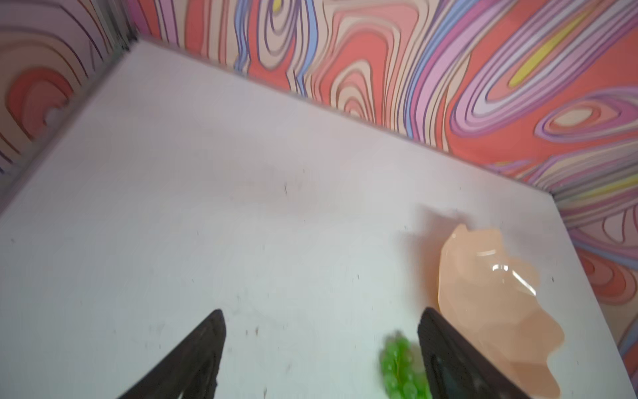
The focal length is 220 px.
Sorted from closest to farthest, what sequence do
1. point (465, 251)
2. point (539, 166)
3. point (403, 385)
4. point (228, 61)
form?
1. point (403, 385)
2. point (465, 251)
3. point (228, 61)
4. point (539, 166)

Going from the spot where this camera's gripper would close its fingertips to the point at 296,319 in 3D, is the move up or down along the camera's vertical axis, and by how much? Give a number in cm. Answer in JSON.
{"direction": "down", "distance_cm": 10.9}

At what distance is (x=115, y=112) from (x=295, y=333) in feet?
1.330

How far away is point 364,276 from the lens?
1.209 feet

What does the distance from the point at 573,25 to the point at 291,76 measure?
500mm

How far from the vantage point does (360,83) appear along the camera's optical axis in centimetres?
48.5

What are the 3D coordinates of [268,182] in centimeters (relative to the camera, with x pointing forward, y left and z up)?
(37.9, 8.8, 2.2)

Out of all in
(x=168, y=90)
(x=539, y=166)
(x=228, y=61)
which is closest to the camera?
(x=168, y=90)

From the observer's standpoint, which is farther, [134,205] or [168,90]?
[168,90]

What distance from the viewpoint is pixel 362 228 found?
15.95 inches

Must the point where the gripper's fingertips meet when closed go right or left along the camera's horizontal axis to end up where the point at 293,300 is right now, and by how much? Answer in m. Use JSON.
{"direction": "left", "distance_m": 0.037}

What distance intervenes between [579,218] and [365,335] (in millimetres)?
794

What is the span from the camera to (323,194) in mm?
407

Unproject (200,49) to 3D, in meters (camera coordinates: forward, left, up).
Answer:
(0.453, 0.245, 0.278)

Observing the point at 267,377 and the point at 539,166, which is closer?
the point at 267,377

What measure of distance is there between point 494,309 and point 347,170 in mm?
369

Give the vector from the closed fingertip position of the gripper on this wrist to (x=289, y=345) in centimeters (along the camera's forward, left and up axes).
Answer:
(20.0, 4.1, -13.4)

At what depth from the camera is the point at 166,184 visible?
0.323 meters

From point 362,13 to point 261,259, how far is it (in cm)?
41.5

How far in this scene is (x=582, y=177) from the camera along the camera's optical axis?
65.6 centimetres

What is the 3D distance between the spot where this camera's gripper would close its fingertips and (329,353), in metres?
0.260

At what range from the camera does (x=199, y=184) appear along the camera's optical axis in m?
0.339

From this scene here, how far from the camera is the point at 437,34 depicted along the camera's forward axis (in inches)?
15.73

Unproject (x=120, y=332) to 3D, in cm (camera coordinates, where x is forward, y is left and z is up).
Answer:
(24.6, 22.1, -14.1)

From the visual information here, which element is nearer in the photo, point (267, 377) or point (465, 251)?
point (267, 377)

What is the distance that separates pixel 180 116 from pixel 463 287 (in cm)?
58.1

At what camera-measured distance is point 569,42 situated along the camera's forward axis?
392 millimetres
